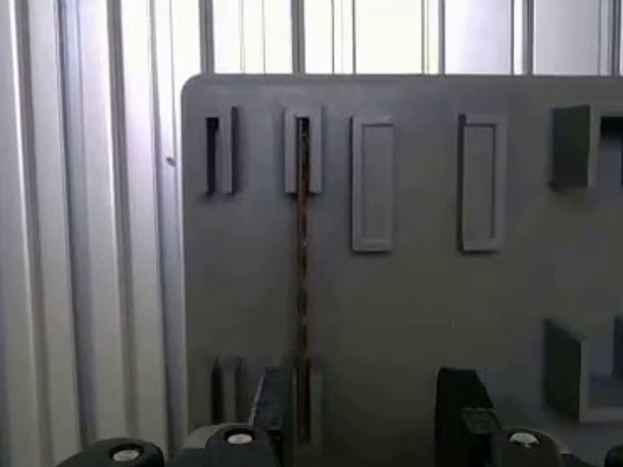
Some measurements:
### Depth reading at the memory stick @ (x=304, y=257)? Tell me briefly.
I'd estimate 28.9 cm.

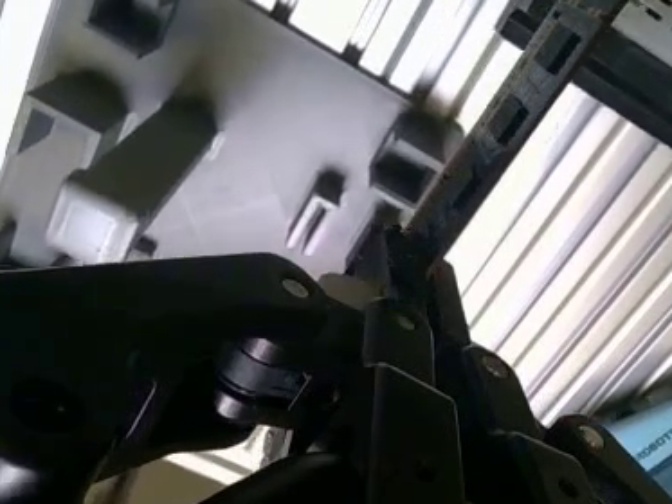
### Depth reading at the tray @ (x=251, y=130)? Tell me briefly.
I'd estimate 37.9 cm.

